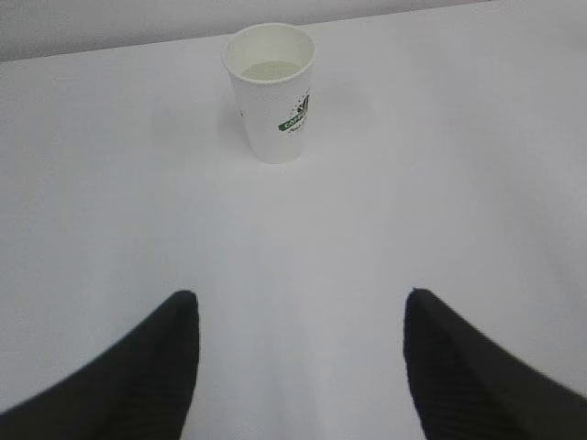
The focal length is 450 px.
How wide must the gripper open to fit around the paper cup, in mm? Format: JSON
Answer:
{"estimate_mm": 70}
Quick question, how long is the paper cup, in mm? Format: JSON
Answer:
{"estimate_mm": 128}
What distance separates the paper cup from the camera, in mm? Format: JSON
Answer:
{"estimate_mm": 448}
